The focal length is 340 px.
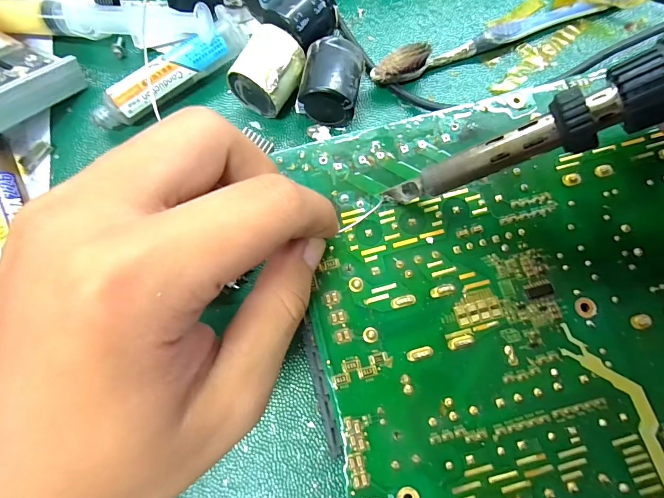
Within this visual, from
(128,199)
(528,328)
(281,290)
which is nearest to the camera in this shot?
(128,199)

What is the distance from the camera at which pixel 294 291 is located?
106 mm

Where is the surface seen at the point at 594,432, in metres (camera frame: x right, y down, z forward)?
(0.090, 0.063, 0.116)

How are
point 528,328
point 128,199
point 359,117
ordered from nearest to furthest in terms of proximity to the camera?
point 128,199 → point 528,328 → point 359,117

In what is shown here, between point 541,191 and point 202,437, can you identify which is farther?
point 541,191

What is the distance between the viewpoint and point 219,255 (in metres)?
0.073

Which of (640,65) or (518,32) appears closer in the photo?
(640,65)

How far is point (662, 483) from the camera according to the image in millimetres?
112

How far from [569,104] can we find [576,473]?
11.8 cm

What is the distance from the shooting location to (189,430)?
8.2 centimetres

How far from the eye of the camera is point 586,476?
0.113 m

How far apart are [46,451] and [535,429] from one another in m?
0.138

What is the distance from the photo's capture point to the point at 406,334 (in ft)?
0.417

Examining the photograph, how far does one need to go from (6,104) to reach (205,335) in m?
0.163

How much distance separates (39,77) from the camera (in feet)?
0.551

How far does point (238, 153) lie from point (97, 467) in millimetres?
83

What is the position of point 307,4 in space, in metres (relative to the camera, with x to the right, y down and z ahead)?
(-0.012, -0.124, 0.172)

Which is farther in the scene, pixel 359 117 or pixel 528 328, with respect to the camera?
pixel 359 117

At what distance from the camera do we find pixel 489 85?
0.643 ft

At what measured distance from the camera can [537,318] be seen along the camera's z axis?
0.126 metres

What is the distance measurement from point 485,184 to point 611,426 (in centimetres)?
9.7

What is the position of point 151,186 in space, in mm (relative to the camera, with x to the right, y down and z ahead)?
(-43, -15, 81)
